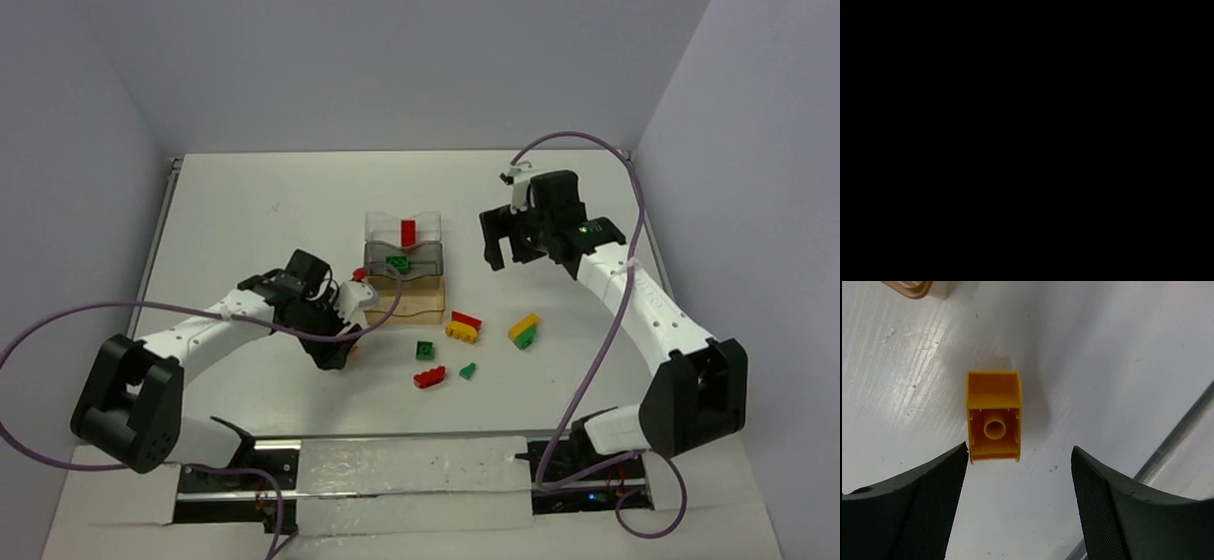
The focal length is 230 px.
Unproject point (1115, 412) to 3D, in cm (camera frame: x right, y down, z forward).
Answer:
(7.5, -0.8, 19.3)

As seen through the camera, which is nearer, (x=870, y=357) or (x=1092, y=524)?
(x=1092, y=524)

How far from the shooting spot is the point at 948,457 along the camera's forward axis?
116 millimetres

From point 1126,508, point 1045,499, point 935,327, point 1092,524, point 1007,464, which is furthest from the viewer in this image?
point 1045,499

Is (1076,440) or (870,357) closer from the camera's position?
(870,357)

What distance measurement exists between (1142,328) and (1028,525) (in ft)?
0.669

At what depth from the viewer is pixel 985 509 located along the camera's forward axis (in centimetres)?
21.4

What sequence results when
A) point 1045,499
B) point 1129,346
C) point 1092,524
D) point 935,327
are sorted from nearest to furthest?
point 1092,524
point 935,327
point 1129,346
point 1045,499

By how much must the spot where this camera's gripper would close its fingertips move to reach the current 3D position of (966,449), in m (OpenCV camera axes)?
(-0.033, 0.000, -0.001)

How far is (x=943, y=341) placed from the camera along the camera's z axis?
0.491ft

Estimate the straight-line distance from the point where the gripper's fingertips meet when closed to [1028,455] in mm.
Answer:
49

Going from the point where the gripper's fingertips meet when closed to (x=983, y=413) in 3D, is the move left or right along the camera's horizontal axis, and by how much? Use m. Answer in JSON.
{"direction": "left", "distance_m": 0.020}

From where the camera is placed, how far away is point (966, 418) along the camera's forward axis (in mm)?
174

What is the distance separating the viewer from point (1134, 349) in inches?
6.83

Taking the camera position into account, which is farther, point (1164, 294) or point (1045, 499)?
point (1045, 499)

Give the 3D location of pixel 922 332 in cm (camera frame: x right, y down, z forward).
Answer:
(-6.8, -5.8, 14.6)

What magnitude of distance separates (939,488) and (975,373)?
0.221 ft

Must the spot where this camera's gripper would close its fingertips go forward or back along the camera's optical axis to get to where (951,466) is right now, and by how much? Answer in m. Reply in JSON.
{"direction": "back", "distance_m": 0.032}

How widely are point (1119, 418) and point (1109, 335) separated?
7.0 cm

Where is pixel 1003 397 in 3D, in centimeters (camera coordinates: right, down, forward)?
(-1.4, -1.5, 13.8)

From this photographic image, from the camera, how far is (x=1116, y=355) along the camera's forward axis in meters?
0.173

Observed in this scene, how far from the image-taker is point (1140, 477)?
0.230 m

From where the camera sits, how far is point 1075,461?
13.5 cm

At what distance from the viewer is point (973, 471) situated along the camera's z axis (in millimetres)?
194

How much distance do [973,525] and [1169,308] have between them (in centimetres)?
24.7

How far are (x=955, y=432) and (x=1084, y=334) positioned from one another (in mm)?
121

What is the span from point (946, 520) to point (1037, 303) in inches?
5.55
